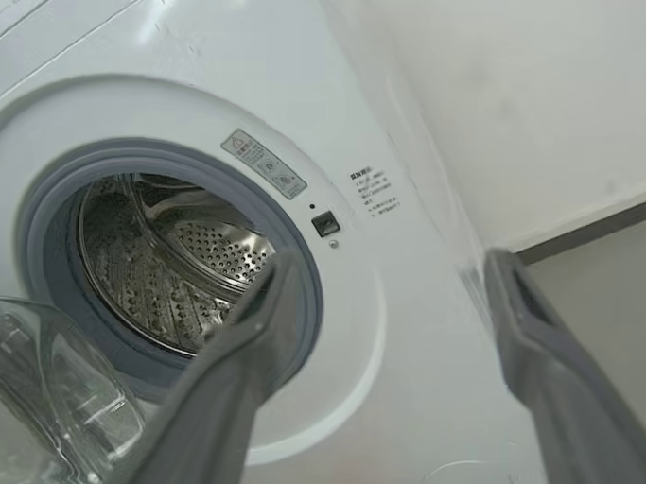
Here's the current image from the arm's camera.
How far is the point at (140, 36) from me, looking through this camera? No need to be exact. Roughly 0.41 metres.
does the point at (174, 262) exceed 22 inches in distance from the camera yes
